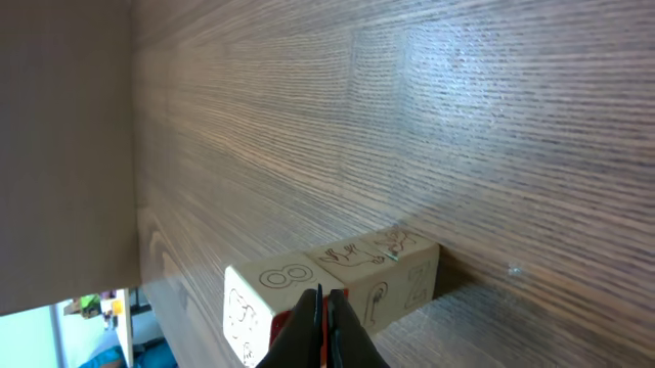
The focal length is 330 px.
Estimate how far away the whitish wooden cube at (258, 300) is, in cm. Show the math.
Real span ≈ 3.8 cm
Endpoints: (224, 331), (307, 258)
Span in pixels = √((307 − 224)² + (331 − 258)²) = 111 px
Depth = focal length × real span ÷ span in pixels = 330 × 3.8 ÷ 111 = 11.3 cm
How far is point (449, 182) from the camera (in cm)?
14.5
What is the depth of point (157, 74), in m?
0.48
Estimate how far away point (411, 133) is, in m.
0.16
